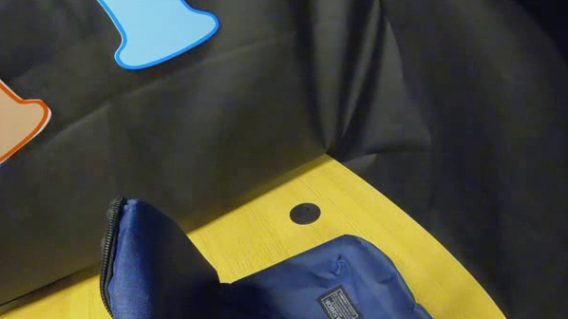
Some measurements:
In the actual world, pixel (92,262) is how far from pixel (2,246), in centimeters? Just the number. 17.7
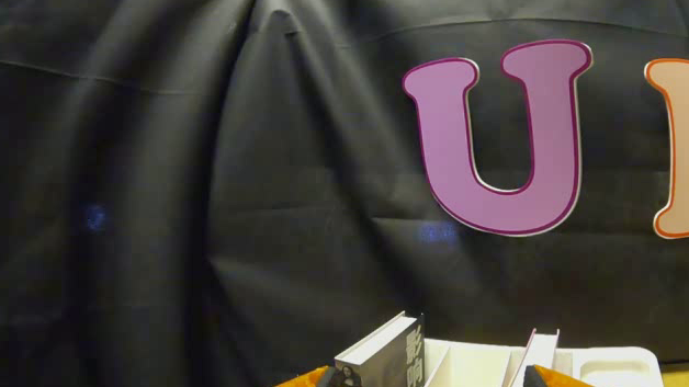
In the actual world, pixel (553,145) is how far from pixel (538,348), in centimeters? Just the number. 29.8
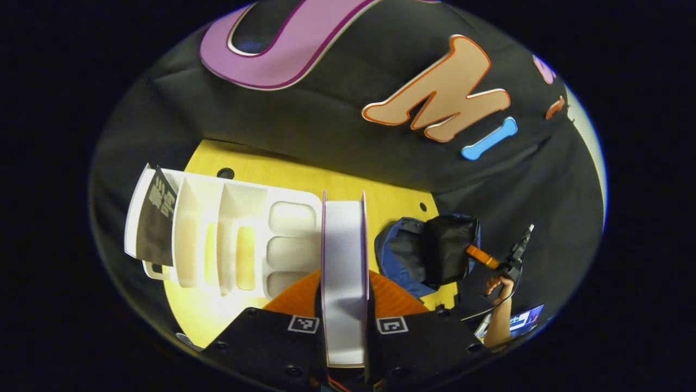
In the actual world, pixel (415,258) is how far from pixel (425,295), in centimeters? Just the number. 18.3
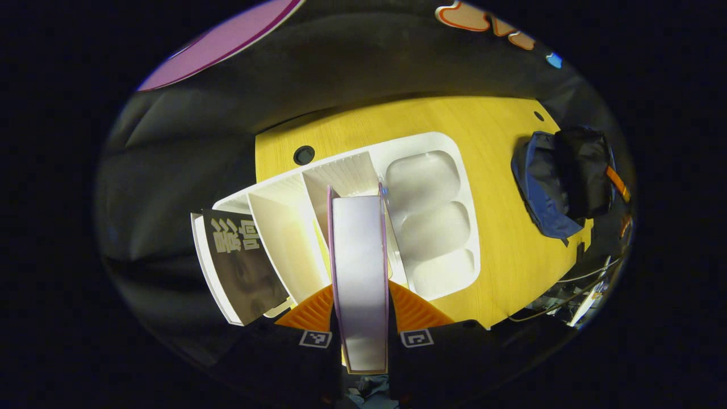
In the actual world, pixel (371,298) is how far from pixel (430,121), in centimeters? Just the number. 43.3
